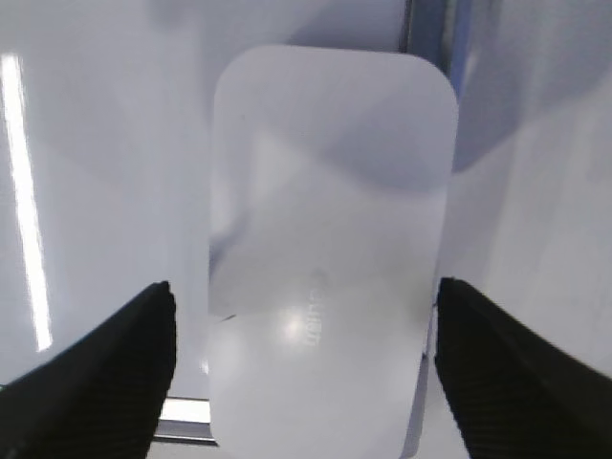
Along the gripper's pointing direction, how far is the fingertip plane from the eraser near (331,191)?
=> 0.014 m.
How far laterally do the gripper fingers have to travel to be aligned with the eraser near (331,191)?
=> Right 0.008 m.
